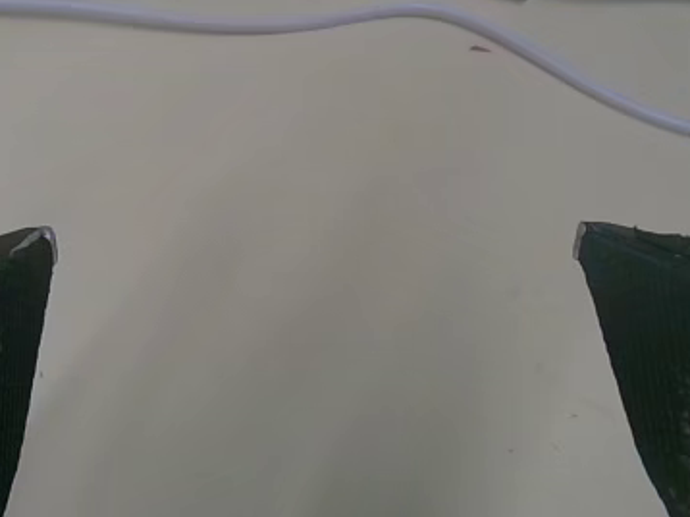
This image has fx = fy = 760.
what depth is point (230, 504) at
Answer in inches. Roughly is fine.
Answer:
That's 7 in.
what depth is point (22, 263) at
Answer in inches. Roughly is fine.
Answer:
That's 3 in.
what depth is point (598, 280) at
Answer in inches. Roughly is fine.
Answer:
That's 4 in.
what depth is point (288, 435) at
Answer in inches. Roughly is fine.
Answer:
That's 8 in.
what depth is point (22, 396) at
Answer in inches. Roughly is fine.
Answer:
That's 3 in.
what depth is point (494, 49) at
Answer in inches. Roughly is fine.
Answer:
That's 11 in.
